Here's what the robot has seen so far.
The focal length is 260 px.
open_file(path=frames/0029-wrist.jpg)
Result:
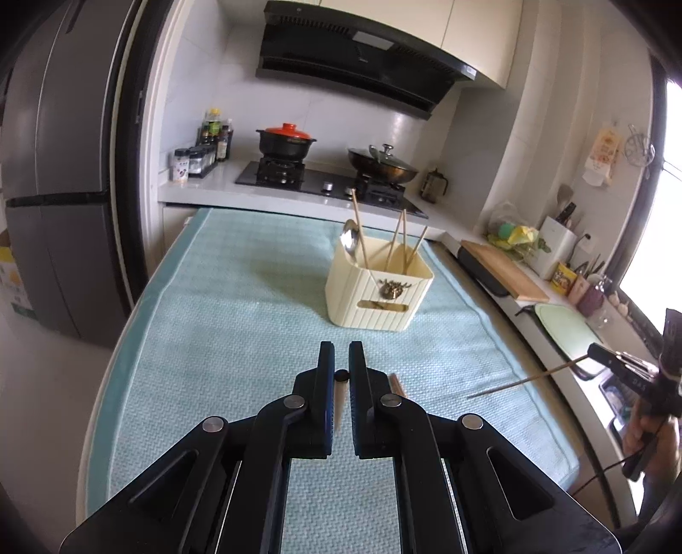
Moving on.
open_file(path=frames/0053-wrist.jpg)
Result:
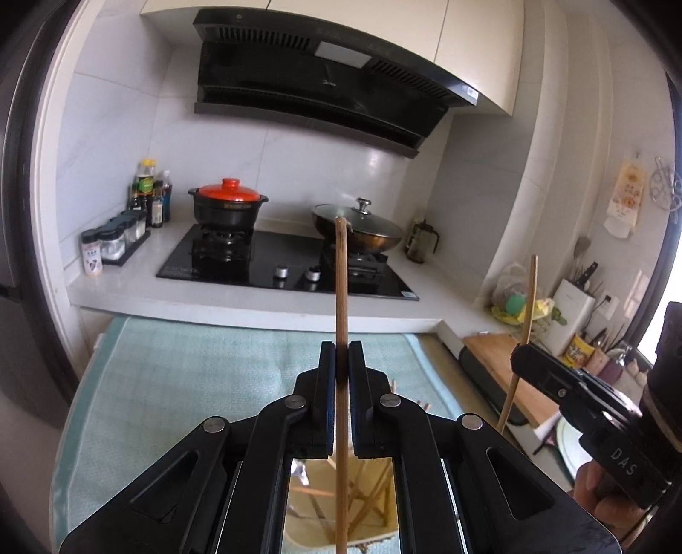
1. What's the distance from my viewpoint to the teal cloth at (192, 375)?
about 16.0 inches
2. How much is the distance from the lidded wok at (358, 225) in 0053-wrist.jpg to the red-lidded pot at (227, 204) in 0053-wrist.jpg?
about 14.4 inches
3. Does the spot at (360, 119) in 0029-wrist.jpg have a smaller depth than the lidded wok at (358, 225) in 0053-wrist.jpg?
no
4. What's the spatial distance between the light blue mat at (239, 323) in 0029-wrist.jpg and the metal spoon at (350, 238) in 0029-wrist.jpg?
about 9.6 inches
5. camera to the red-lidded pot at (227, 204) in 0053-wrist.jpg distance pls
about 25.1 inches
